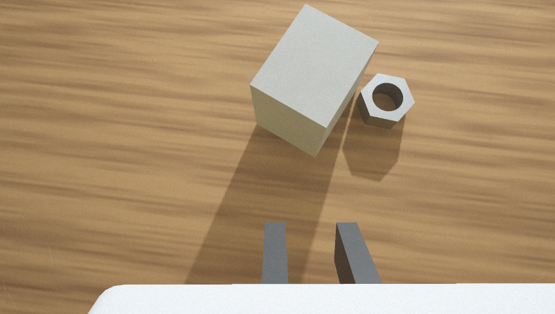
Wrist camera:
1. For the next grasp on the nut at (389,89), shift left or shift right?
From what I can see, right.
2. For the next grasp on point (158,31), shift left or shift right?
From what I can see, left.
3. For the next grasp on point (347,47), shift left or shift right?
From what I can see, right.
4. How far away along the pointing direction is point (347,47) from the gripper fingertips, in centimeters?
Something like 7.7 centimeters.
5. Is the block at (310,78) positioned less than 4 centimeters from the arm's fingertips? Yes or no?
no
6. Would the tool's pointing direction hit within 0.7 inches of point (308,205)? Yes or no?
no
